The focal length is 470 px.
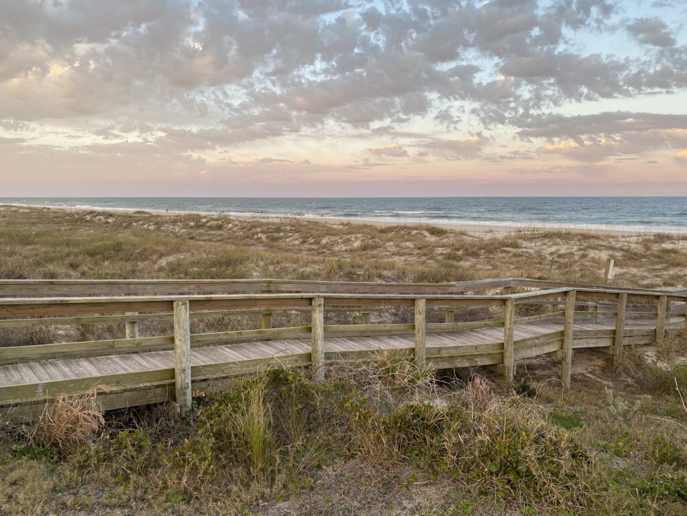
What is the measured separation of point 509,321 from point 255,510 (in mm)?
5006

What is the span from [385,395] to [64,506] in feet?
10.3

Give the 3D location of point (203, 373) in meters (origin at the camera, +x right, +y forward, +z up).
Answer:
(-1.56, 5.26, -1.28)

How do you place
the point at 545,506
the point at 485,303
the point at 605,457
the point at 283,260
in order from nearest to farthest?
the point at 545,506 < the point at 605,457 < the point at 485,303 < the point at 283,260

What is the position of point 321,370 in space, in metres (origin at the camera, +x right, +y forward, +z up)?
(-0.26, 5.72, -1.36)

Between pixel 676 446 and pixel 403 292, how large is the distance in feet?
18.6

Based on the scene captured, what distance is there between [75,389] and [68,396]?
85mm

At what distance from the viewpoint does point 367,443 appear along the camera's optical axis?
14.4 ft

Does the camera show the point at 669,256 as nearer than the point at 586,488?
No

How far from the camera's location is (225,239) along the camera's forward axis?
1268 inches

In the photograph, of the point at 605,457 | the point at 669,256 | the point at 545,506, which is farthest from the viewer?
the point at 669,256

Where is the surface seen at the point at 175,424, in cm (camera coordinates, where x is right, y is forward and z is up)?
(-171, 479, -169)

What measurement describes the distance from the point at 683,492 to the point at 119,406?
17.0 ft

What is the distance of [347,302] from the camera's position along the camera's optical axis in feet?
19.9

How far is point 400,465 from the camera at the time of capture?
4.26m

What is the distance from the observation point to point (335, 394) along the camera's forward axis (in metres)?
5.25

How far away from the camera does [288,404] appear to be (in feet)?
16.1

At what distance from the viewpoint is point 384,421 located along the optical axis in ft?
14.8

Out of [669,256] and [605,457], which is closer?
[605,457]

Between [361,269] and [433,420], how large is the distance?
12.3m

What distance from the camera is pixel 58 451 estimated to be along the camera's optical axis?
4.17m

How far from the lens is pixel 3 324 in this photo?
5605 millimetres
